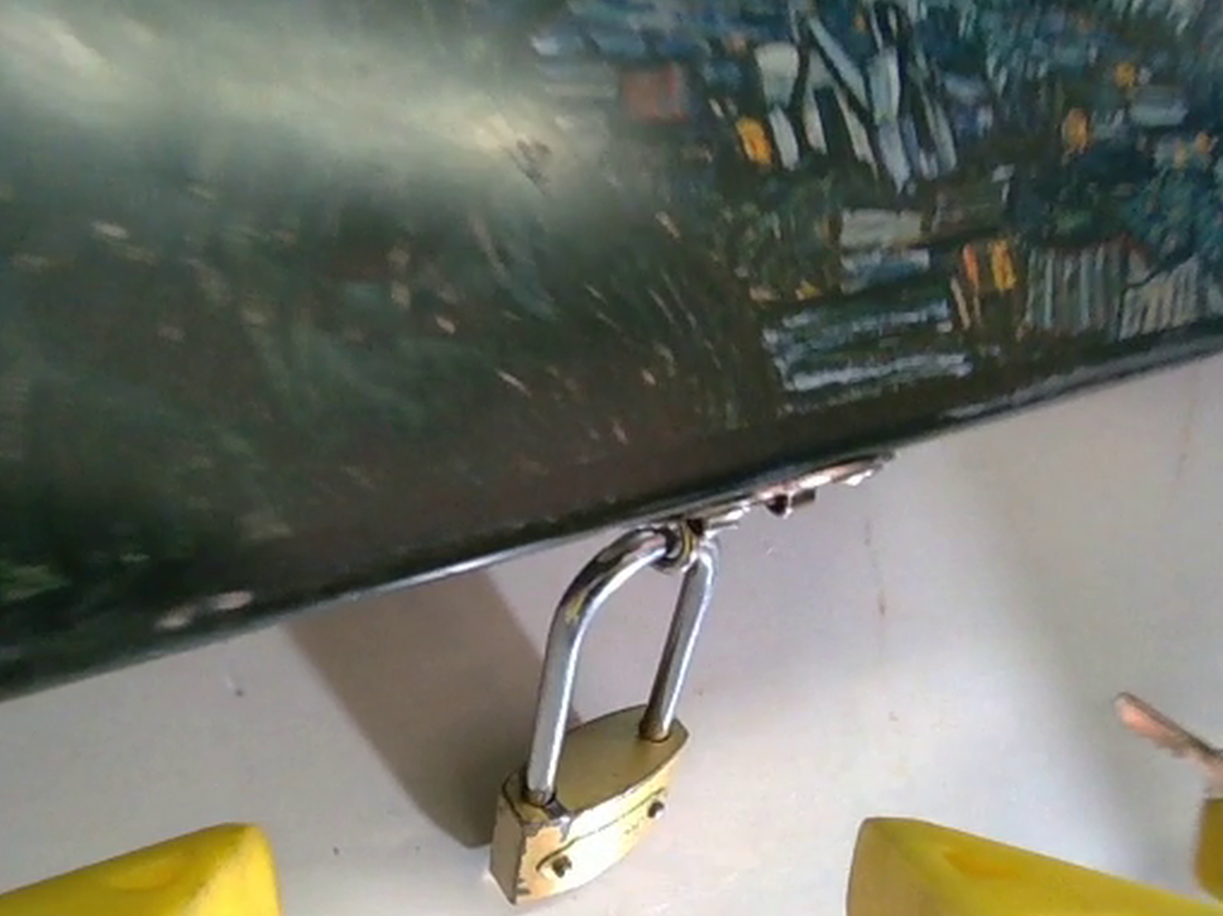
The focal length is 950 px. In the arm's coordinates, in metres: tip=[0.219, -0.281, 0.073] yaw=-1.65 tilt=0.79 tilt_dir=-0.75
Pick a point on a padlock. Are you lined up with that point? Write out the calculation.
Padlock: pixel (580, 806)
Spot straight below the gripper: (359, 797)
Error right in the image ≈ 0.023 m
Error up in the image ≈ 0.000 m
Image right, in the arm's axes = (cos(yaw), sin(yaw)) = (cos(-1.65), sin(-1.65)) = (-0.079, -0.997)
Image up, in the arm's axes = (-sin(yaw), cos(yaw)) = (0.997, -0.079)
Move = error right · image right + error up · image up = 0.023 · (-0.079, -0.997) + 0.000 · (0.997, -0.079) = (-0.002, -0.023) m
Goal = tip + move = (0.219, -0.281) + (-0.002, -0.023) = (0.217, -0.304) m
Length of the move = √((-0.002)² + (-0.023)²) = 0.023 m
Lined up (within 0.02 m)? 0.023 ≥ 0.02, so no
